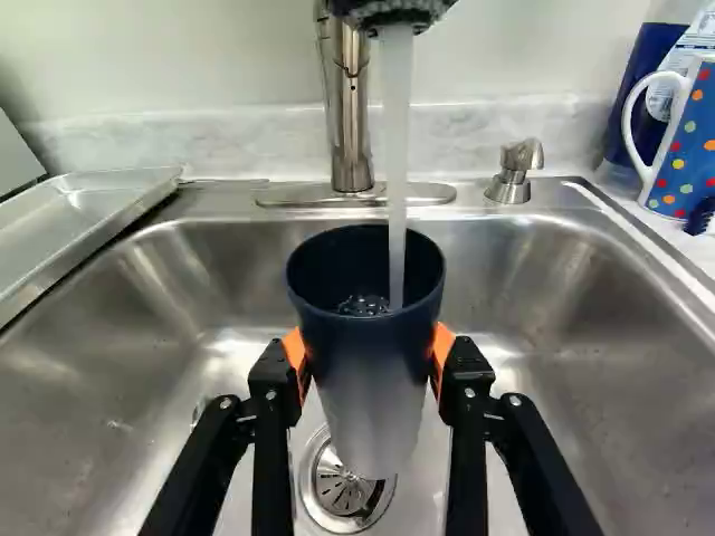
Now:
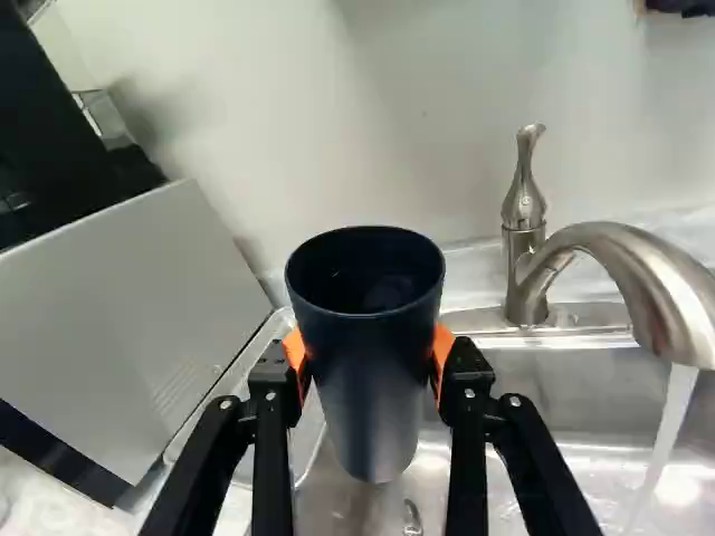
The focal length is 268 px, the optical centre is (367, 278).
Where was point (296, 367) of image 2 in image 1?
on the gripper
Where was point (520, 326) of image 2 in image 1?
[346, 195]
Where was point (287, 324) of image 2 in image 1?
[67, 199]
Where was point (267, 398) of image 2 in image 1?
on the gripper
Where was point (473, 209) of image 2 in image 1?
[312, 52]
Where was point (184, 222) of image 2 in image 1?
out of view
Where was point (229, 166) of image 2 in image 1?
out of view
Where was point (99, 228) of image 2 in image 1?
out of view
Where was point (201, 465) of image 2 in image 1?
on the gripper
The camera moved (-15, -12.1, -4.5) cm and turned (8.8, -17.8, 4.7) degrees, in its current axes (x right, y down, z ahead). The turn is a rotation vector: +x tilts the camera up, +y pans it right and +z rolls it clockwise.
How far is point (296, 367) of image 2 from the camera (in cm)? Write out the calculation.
Match in image 1: it moves with the camera, so can't triangulate
Depth ≈ 13.9 cm
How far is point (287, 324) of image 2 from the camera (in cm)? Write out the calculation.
Match in image 1: (67, 199)
Lens distortion: too large to triangulate
Depth ≈ 59.0 cm
